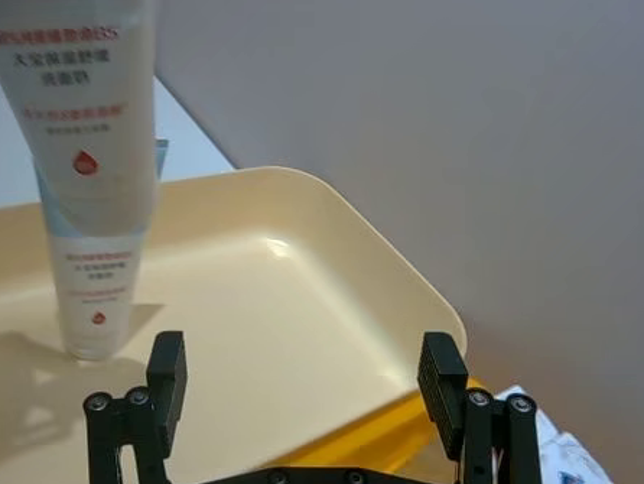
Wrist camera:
### If I'm looking through this camera, how far away is the spot at pixel (340, 253)?
Approx. 20.4 in.

### Tell me which of the spot at pixel (420, 176) and the spot at pixel (110, 399) sits nearer to the lens.
The spot at pixel (110, 399).

### How far is the spot at pixel (420, 176) from the spot at pixel (123, 5)?
Approx. 11.7 in.

